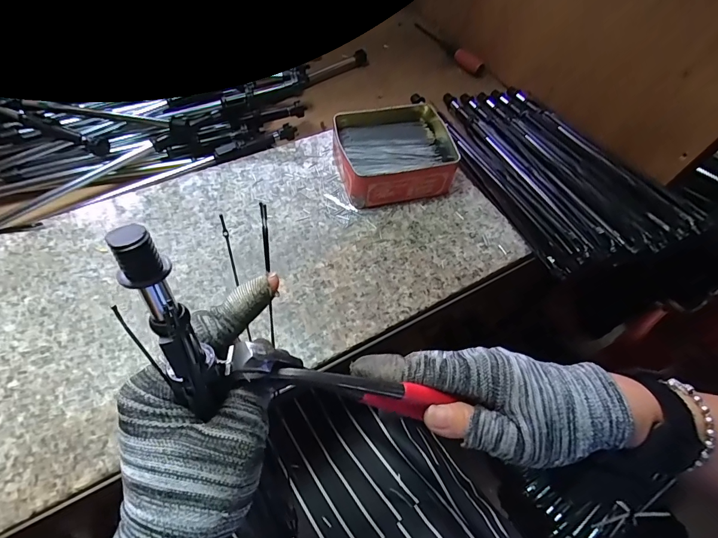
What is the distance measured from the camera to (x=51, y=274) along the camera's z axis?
1.162 ft

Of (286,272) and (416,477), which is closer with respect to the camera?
(286,272)

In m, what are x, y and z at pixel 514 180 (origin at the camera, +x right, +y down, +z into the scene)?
(0.181, -0.103, 0.456)

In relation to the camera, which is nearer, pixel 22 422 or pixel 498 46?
pixel 22 422

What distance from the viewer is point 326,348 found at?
340 millimetres

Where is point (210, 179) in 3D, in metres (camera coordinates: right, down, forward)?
(-0.163, -0.099, 0.429)

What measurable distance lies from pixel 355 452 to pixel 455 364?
268mm

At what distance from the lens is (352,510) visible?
0.413 m

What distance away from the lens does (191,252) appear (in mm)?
379

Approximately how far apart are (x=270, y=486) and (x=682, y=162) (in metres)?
0.581

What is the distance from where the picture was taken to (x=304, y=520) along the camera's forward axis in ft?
1.349

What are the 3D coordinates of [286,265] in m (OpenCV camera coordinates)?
(-0.070, -0.003, 0.380)

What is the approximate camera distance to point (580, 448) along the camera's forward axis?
21.9 cm

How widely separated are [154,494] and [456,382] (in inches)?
6.12

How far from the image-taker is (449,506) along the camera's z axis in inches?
16.09

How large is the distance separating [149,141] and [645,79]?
0.568 meters

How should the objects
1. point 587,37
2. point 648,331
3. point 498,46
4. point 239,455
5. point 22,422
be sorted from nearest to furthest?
point 239,455 → point 22,422 → point 587,37 → point 498,46 → point 648,331

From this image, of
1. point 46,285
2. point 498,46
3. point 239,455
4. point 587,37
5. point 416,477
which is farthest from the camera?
point 498,46

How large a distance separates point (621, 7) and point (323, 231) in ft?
1.453

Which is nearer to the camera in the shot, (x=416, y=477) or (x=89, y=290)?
(x=89, y=290)

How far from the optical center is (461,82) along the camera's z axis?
0.598 metres

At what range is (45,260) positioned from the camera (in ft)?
1.184

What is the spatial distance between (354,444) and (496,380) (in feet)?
0.903
